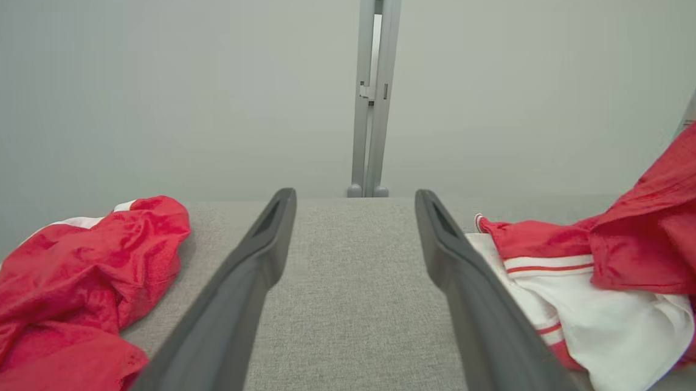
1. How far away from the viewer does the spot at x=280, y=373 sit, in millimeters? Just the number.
212
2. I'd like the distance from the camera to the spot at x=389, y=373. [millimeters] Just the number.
216
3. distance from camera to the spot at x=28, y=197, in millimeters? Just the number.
665
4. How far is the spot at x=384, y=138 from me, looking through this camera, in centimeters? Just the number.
72.4
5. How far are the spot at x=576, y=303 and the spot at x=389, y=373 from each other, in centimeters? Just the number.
16.2
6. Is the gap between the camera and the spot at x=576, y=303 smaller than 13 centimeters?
No
